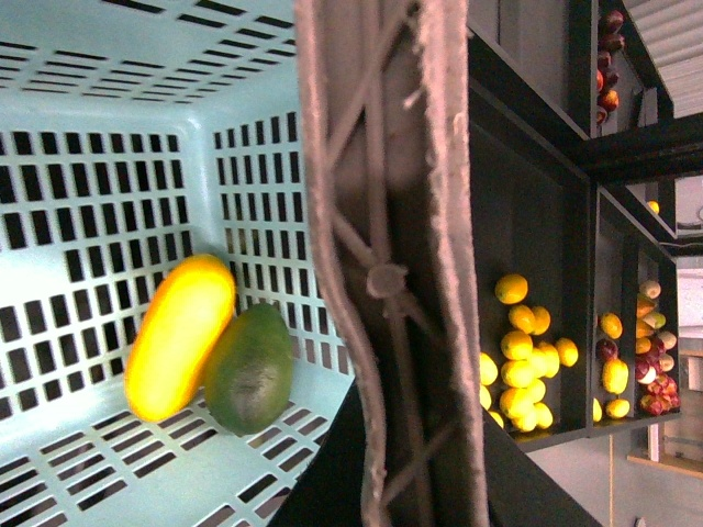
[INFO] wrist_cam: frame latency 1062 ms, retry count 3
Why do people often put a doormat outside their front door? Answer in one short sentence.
It lets people wipe dirt off their shoes before coming in.
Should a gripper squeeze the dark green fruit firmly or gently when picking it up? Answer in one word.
Gently
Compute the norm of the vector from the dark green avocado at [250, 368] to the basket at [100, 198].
about 0.147 meters
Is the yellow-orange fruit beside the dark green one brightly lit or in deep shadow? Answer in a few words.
Brightly lit
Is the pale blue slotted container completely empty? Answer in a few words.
No, it isn't
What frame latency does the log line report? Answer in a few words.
1062 ms
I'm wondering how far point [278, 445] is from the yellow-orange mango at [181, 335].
about 0.094 meters
